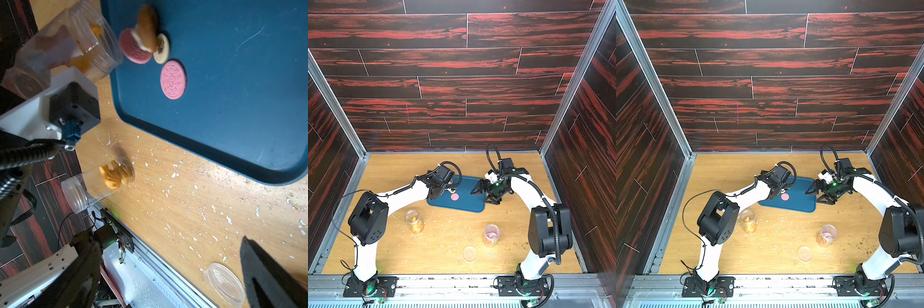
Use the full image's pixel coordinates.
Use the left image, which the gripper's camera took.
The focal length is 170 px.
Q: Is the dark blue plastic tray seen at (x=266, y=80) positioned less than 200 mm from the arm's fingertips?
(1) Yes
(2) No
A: 1
